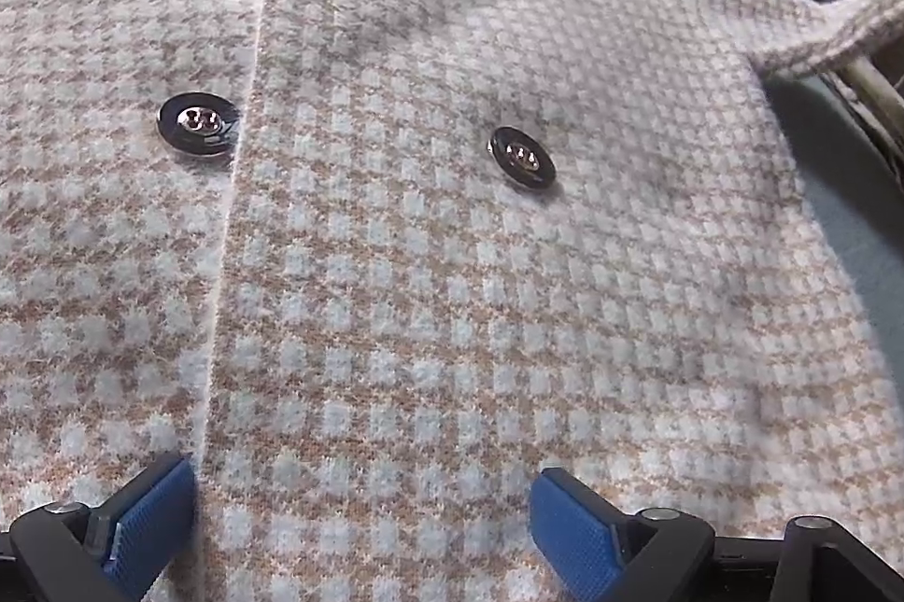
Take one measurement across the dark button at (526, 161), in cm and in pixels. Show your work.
True span: about 2.8 cm
Edges: (495, 130), (550, 185)
Apparent span = sqrt((550 - 495)^2 + (185 - 130)^2) = 78 px
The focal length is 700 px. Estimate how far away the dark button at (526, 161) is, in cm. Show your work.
Distance = focal length * true span / apparent span = 700 * 2.8 / 78 = 25.1 cm
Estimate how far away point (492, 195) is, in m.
0.223
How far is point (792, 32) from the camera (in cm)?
36.9
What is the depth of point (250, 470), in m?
0.151
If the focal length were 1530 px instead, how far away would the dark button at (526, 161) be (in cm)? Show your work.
Distance = focal length * true span / apparent span = 1530 * 2.8 / 78 = 54.9 cm
